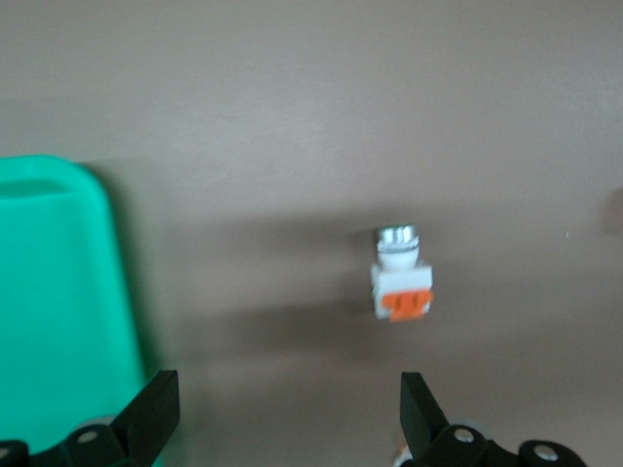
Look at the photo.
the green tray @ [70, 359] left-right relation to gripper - left
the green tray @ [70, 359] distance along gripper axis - 4 inches
